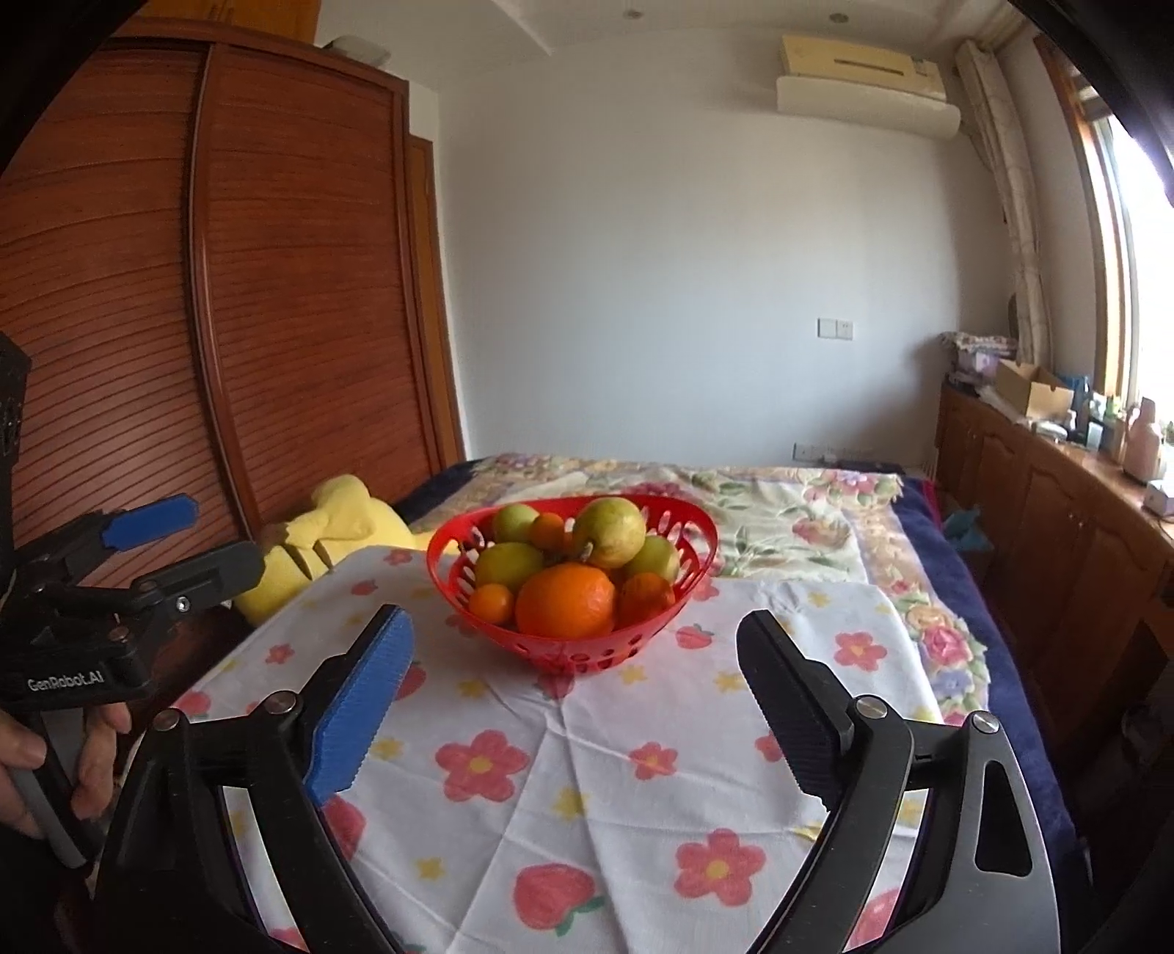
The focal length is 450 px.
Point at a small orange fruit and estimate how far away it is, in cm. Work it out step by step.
Location: (491, 601)
Opposite edges: (473, 592), (512, 612)
Size in the image = √((512 - 473)² + (612 - 592)²) = 44 px
Physical size ≈ 3.5 cm
Distance = focal length · physical size / size in the image = 450 · 3.5 / 44 = 35.8 cm
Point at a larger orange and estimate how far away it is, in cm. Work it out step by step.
Location: (569, 601)
Opposite edges: (516, 601), (615, 601)
Size in the image = 615 - 516 = 99 px
Physical size ≈ 7.6 cm
Distance = focal length · physical size / size in the image = 450 · 7.6 / 99 = 34.5 cm
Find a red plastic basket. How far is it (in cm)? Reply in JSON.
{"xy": [679, 521], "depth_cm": 42.5}
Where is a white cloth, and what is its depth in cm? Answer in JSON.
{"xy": [629, 806], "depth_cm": 23.6}
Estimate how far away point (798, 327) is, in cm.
173.9
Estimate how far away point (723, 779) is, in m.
0.245
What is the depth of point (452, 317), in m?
2.260
